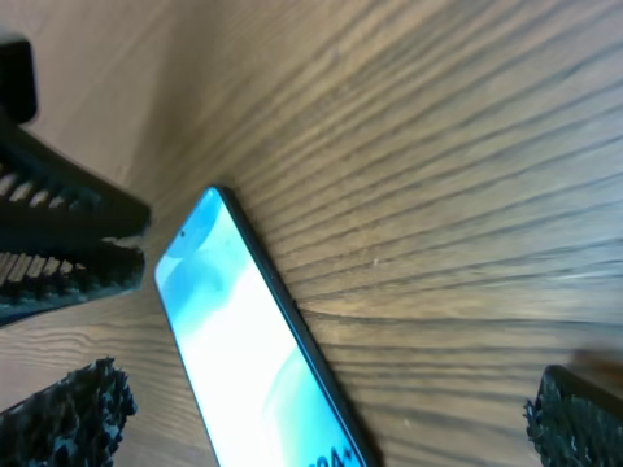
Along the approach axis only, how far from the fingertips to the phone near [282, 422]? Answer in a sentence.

Only counting the approach direction, the phone near [282, 422] is forward of the fingertip plane by 2.0 in.

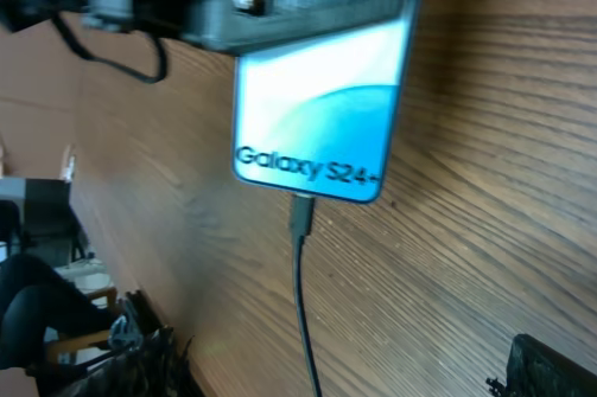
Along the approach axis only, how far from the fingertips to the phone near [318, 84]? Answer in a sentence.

Only counting the approach direction, the phone near [318, 84] is forward of the fingertip plane by 4.1 in.

